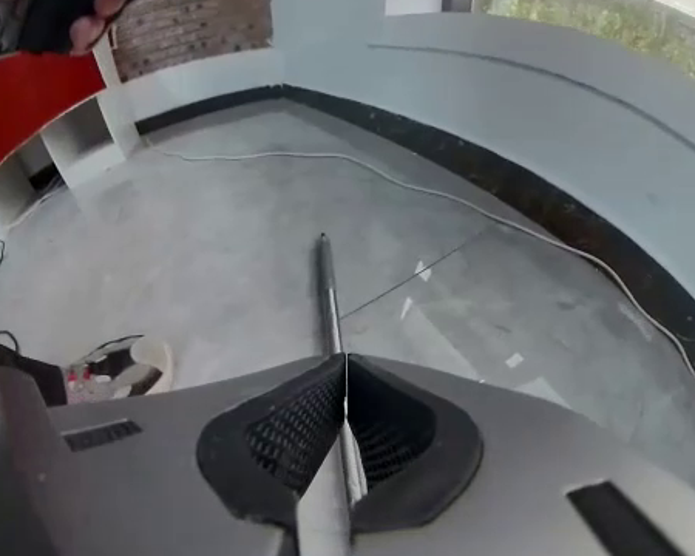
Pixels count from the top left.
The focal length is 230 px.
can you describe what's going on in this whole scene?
it's a view looking down at a grey floor in a room with pale walls, dark skirting and a patch of exposed brick. a long grey stick-like thing points out from between the black fingers, and a pale cable runs across the floor. there's also a white shelf unit with a red panel above it on the left, plus a round container with some stuff in it near the bottom left.
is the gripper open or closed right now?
closed, fingers pressed together
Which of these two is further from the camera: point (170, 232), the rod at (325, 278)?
point (170, 232)
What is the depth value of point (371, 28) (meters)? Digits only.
0.457
